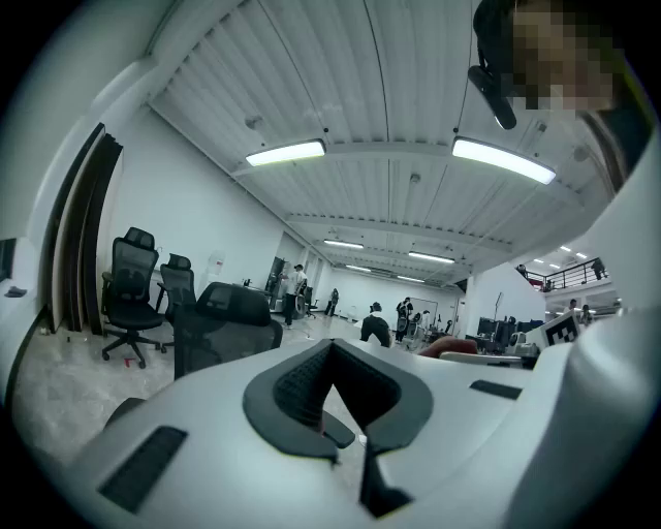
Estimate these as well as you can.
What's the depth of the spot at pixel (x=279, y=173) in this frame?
~2.59 m
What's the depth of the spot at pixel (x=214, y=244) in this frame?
~2.63 m
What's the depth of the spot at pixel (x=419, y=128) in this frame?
~1.21 m
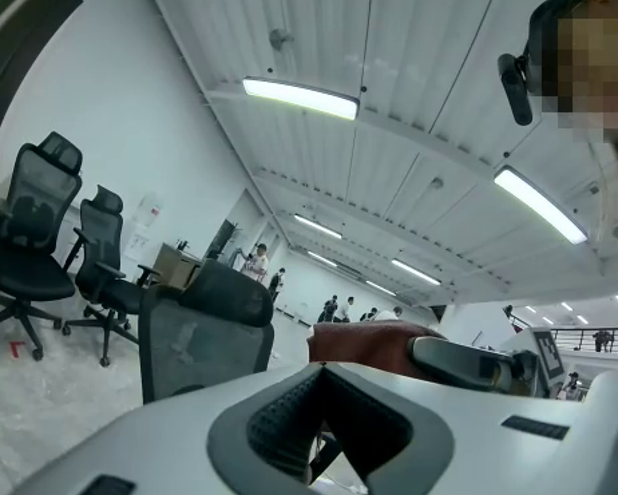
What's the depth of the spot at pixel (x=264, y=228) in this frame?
~5.10 m
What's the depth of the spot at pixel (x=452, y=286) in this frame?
~4.13 m
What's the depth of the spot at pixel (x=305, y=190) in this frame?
~3.88 m
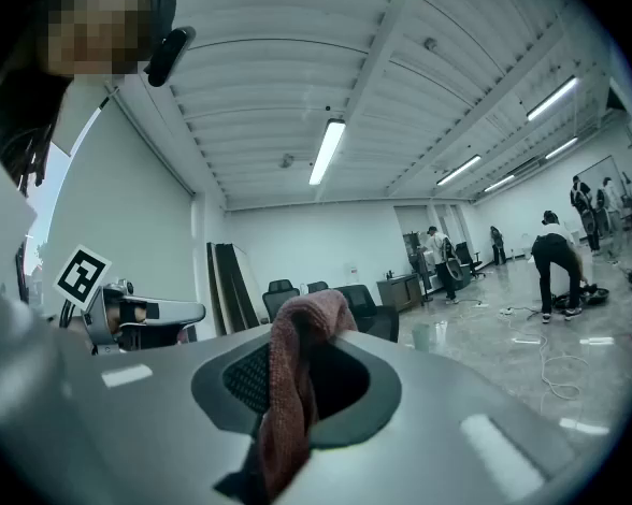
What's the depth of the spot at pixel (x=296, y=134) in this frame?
~1.86 m
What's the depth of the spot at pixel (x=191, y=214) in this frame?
~2.01 m
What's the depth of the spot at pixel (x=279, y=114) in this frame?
~1.49 m
